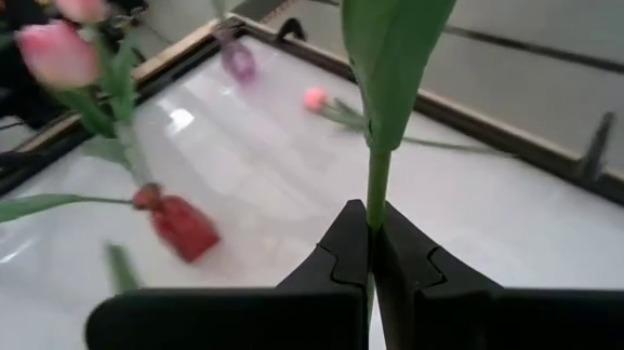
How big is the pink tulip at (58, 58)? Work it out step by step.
Physical span ~ 4.0 cm
Opposite edges: (51, 22), (64, 89)
Apparent span = sqrt((64 - 51)**2 + (89 - 22)**2) = 68 px
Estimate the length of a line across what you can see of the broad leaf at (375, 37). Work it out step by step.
Physical span ~ 2.0 cm
Opposite edges: (342, 25), (428, 58)
Apparent span = sqrt((428 - 342)**2 + (58 - 25)**2) = 92 px
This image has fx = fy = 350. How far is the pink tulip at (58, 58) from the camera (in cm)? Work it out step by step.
Distance from the camera = focal length * physical span / apparent span = 350 * 4.0 / 68 = 20.6 cm
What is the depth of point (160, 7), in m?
3.49
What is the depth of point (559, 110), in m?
1.54
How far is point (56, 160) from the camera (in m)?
0.69
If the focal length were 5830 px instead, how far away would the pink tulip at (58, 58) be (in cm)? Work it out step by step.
Distance from the camera = focal length * physical span / apparent span = 5830 * 4.0 / 68 = 342.9 cm
